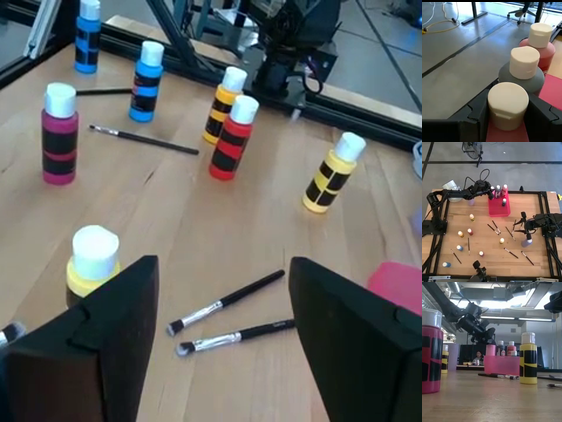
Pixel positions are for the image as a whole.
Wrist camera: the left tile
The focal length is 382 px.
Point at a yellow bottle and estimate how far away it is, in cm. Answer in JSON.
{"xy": [93, 260], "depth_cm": 22.4}
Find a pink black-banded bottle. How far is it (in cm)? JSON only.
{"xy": [60, 132], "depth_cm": 35.3}
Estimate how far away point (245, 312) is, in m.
0.336
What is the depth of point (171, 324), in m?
0.306
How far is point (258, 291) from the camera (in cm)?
35.6
